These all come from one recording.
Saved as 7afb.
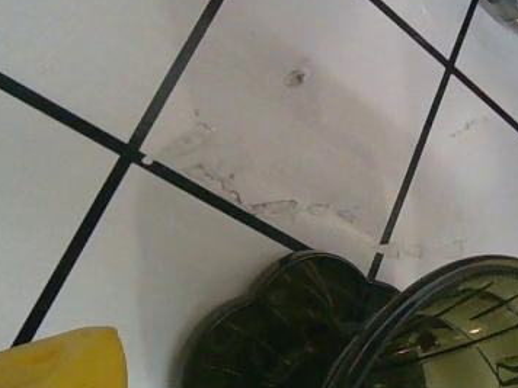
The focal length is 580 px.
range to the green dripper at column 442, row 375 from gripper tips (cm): 9.9
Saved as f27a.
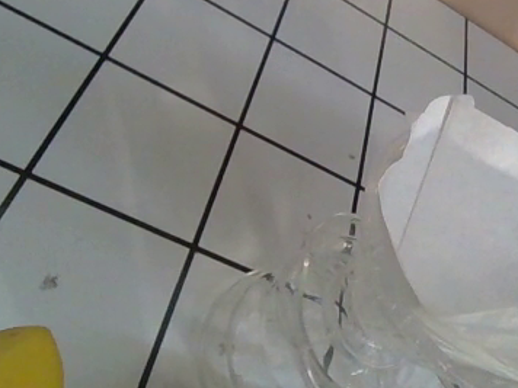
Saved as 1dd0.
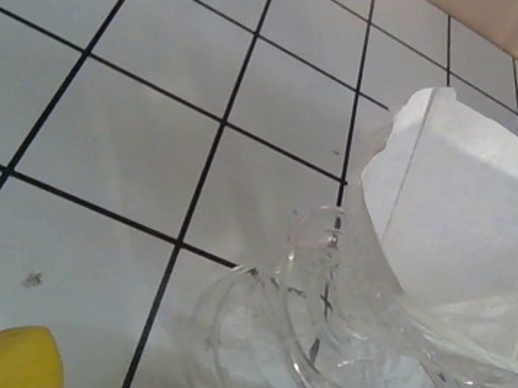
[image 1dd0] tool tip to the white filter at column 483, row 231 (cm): 15.4
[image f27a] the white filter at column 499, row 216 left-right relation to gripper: right
